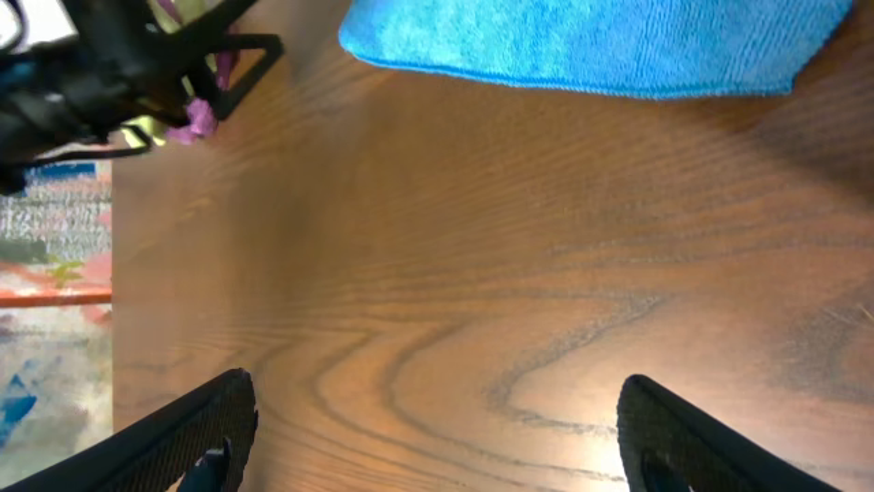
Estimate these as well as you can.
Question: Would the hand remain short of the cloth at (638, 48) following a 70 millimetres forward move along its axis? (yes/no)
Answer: yes

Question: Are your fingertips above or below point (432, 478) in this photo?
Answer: above

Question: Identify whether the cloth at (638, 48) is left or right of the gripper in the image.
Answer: right

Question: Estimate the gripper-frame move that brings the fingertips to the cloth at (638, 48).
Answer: right by 89 millimetres / up by 69 millimetres / forward by 139 millimetres

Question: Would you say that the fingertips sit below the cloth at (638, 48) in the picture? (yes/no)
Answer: yes

